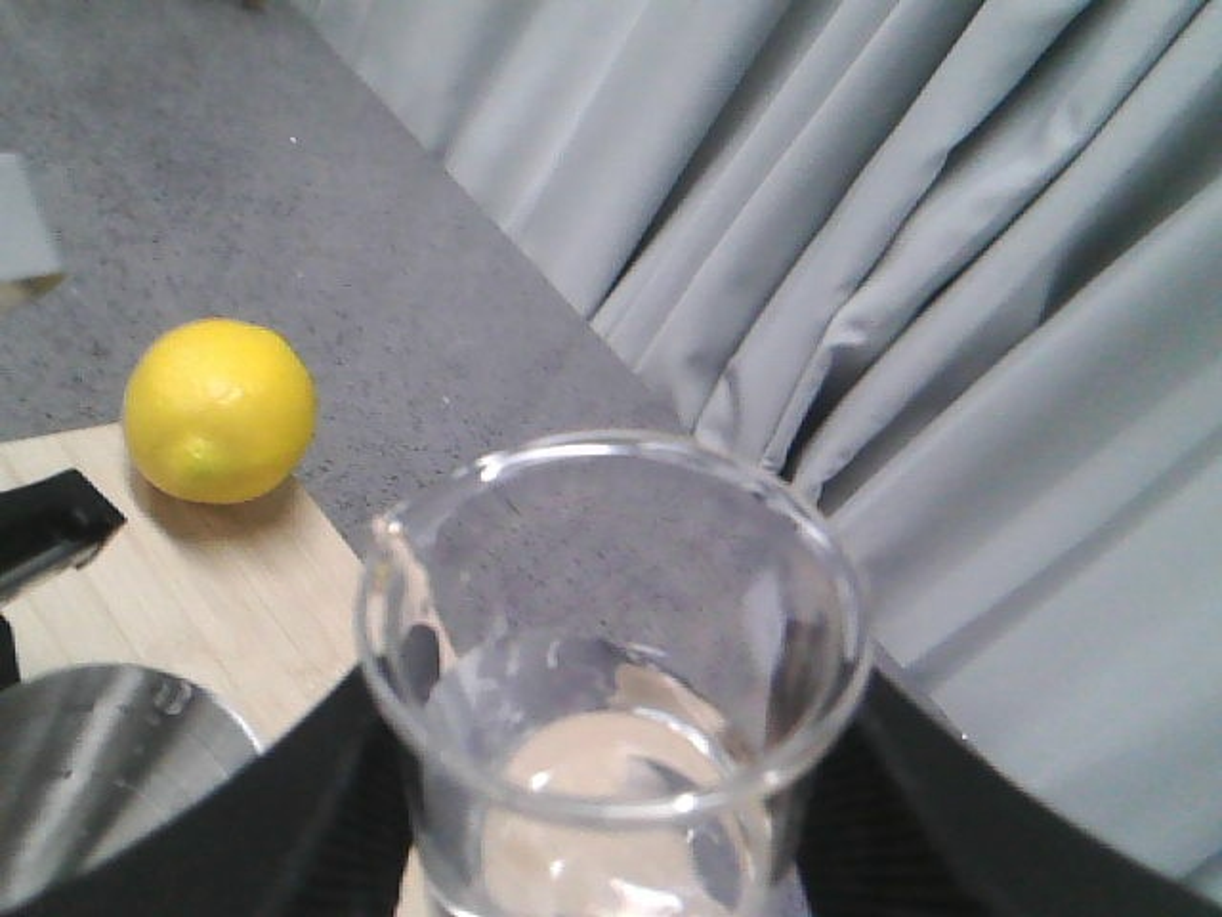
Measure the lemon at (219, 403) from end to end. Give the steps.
True span: about 6.8 cm
Edge pixels: (206, 501), (232, 319)
Span in pixels = sqrt((232 - 206)^2 + (501 - 319)^2) = 184 px
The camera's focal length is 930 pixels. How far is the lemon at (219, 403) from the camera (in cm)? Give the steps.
Depth = focal length * true span / span in pixels = 930 * 6.8 / 184 = 34.4 cm
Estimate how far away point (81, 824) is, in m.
0.135
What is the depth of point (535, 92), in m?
0.721
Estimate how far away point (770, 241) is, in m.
0.614
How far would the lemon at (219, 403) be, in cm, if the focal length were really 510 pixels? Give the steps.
Depth = focal length * true span / span in pixels = 510 * 6.8 / 184 = 18.8 cm
